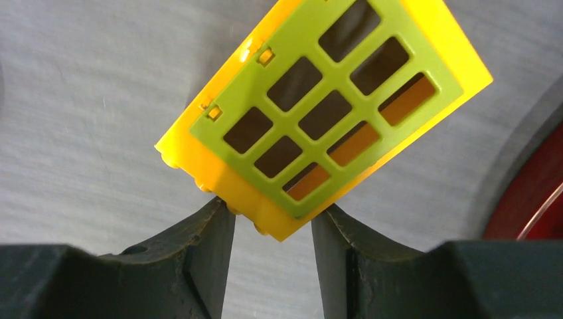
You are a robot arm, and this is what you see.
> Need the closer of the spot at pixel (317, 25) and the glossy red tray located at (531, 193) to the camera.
spot at pixel (317, 25)
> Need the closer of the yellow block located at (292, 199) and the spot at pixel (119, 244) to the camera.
yellow block located at (292, 199)
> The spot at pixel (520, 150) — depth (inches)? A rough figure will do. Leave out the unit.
5
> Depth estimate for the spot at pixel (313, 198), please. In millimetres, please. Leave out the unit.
116
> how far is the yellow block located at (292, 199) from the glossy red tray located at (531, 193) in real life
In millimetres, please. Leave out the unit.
112
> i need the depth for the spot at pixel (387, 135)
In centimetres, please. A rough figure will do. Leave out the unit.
10
